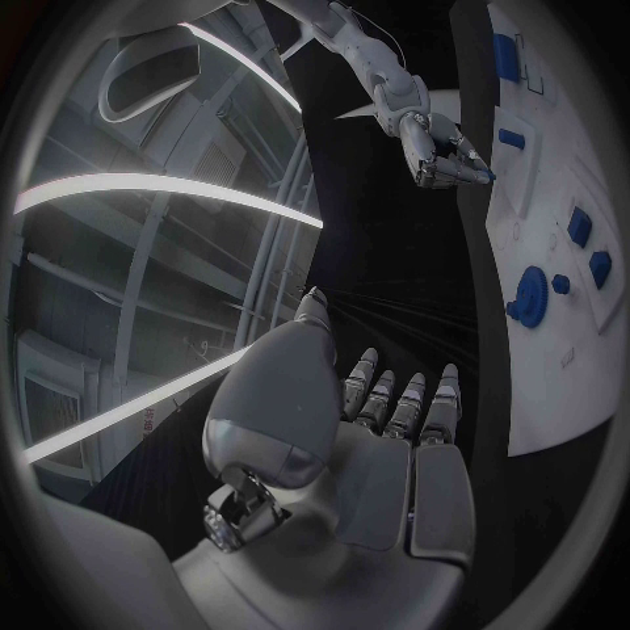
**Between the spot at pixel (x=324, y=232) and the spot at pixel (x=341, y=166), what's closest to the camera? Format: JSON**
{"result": "spot at pixel (x=341, y=166)"}

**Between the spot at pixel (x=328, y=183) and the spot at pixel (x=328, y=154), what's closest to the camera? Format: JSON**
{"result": "spot at pixel (x=328, y=154)"}

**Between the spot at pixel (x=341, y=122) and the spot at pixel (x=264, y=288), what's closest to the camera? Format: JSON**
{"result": "spot at pixel (x=341, y=122)"}

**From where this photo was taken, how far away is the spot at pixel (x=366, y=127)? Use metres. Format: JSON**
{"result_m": 1.04}

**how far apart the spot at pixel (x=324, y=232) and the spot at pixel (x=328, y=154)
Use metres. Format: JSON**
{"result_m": 0.65}

